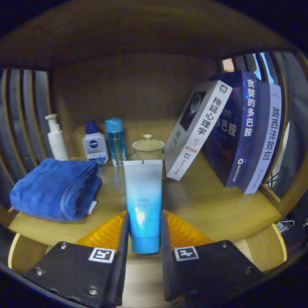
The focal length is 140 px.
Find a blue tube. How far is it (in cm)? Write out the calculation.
Pixel: (143, 201)
Endpoints: (127, 208), (161, 206)
Size in the image = sqrt((161 - 127)^2 + (208 - 206)^2) = 34 px
Physical size ≈ 3.4 cm
Depth = focal length * physical size / size in the image = 140 * 3.4 / 34 = 14.0 cm
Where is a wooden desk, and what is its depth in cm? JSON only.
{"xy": [219, 209], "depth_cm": 21.0}
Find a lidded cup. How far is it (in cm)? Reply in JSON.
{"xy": [148, 148], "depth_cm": 33.0}
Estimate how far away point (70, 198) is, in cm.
17.9
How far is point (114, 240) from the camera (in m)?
0.083
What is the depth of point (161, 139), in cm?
43.1
